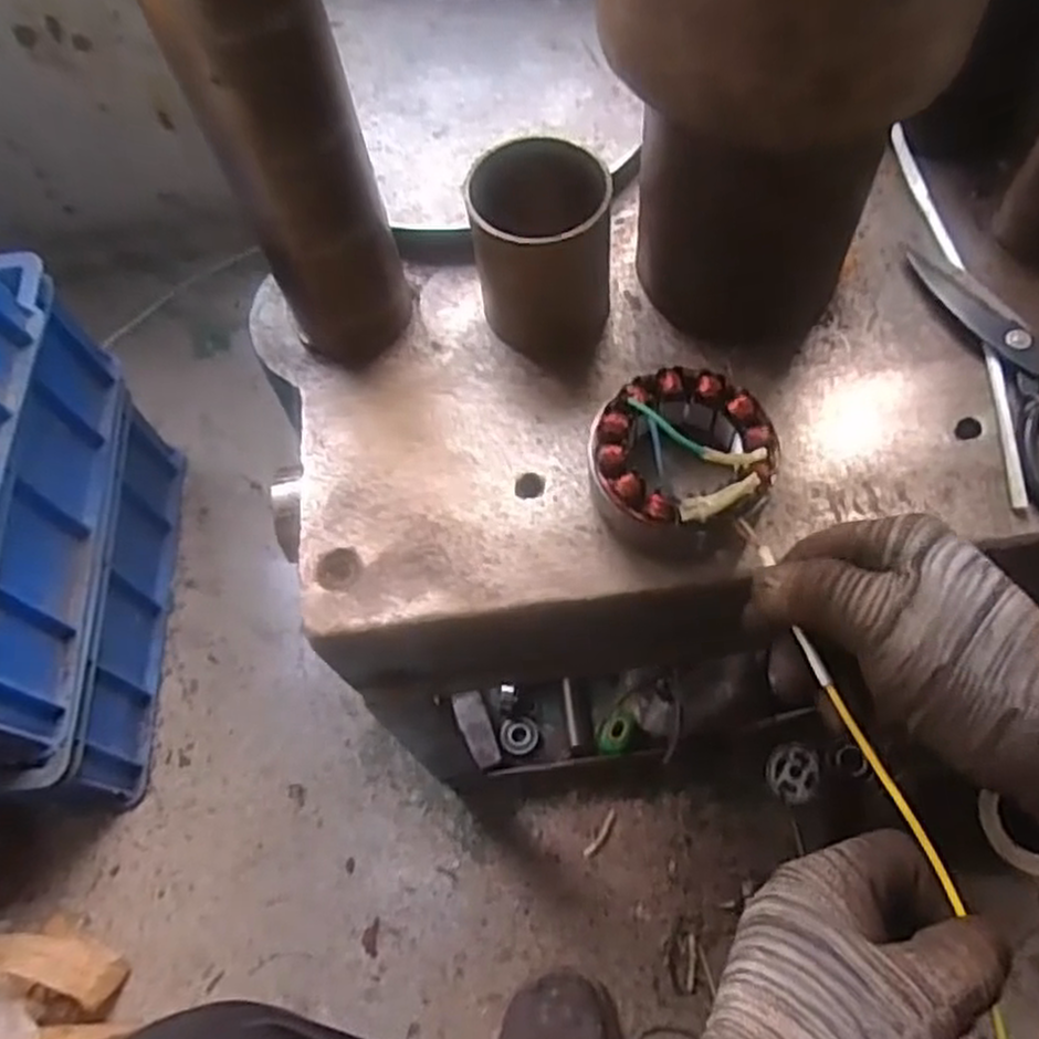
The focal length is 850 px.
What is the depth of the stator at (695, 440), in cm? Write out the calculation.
Endpoints: (683, 367), (683, 560)
Real size ≈ 9.2 cm
Apparent size = 560 - 367 = 193 px
Distance from the camera = focal length * real size / apparent size = 850 * 9.2 / 193 = 40.5 cm
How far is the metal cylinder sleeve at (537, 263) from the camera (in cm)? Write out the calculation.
Endpoints: (537, 136), (537, 361)
Real size ≈ 11.6 cm
Apparent size = 361 - 136 = 225 px
Distance from the camera = focal length * real size / apparent size = 850 * 11.6 / 225 = 43.8 cm
